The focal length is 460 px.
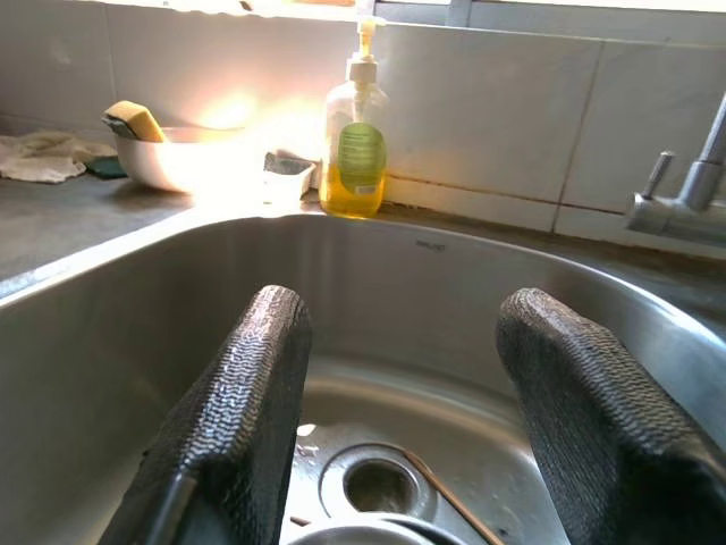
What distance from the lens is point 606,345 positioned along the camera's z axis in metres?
0.07

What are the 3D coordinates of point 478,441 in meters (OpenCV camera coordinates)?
(0.112, 0.177, 0.463)

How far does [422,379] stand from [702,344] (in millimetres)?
266

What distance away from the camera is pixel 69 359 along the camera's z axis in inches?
12.04

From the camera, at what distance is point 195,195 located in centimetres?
49.1

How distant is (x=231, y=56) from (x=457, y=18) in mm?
257

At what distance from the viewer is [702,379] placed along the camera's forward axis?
310 mm

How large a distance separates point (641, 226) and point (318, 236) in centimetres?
29.1

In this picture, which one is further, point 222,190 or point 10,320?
point 222,190

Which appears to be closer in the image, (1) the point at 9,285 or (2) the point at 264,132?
(1) the point at 9,285

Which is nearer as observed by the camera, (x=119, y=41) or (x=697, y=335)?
(x=697, y=335)

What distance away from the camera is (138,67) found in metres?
0.58

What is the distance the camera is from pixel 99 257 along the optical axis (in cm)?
33.2

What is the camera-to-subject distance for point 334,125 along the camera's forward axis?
0.46 meters

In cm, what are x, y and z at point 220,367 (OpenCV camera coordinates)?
(-2.1, 1.5, 6.7)

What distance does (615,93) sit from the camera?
426mm

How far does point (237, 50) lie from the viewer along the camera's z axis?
52.9cm

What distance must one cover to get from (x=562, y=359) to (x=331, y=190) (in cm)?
41.4

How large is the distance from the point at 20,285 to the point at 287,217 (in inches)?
9.37

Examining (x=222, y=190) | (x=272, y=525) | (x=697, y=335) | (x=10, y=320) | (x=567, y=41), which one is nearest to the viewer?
(x=272, y=525)

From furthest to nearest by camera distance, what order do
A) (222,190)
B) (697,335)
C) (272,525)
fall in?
(222,190) > (697,335) > (272,525)

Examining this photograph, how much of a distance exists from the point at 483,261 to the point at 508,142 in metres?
0.13

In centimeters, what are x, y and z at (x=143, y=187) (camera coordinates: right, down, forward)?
(-24.8, -8.5, 51.0)
